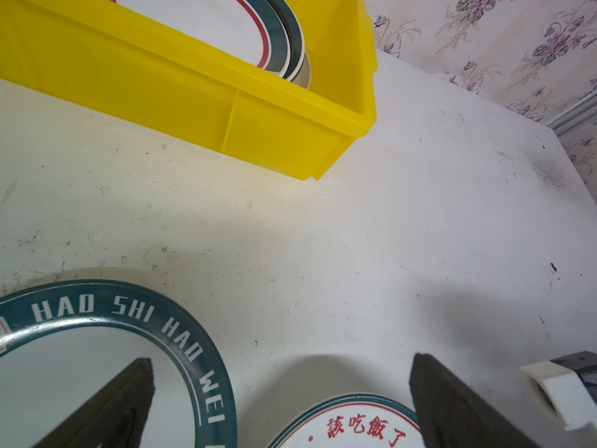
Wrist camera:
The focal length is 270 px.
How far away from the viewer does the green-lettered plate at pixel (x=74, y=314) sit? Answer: approx. 15.5 centimetres
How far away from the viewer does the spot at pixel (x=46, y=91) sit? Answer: approx. 20.4 centimetres
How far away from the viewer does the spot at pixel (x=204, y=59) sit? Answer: approx. 16.7 centimetres
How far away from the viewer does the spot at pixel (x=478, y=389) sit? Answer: approx. 27.3 centimetres
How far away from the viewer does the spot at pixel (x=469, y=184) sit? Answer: approx. 41.9 centimetres
